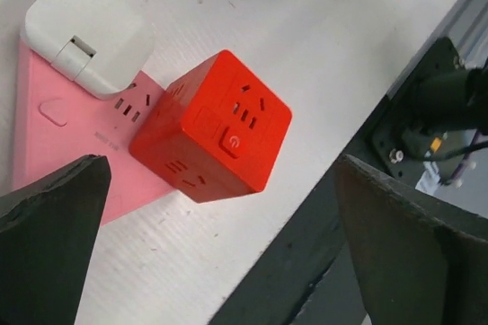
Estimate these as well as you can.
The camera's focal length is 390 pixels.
Please say which is closer to the gripper's fingertips: the white plug at (x=84, y=30) or the red cube adapter at (x=206, y=142).
Answer:
red cube adapter
Going by the photo, to move the red cube adapter at (x=206, y=142) to where the pink power strip at (x=71, y=125) is, would you go right or left?
Answer:
left
To get the white plug at (x=84, y=30) to the pink power strip at (x=71, y=125), which way does it have to go in the frame: down or up?
Answer:
down
Say the robot moves its gripper 3 cm forward in the direction it's pointing. Would the fingertips end up past where they'd be level with the pink power strip at (x=71, y=125)? True or false?
Answer:
false
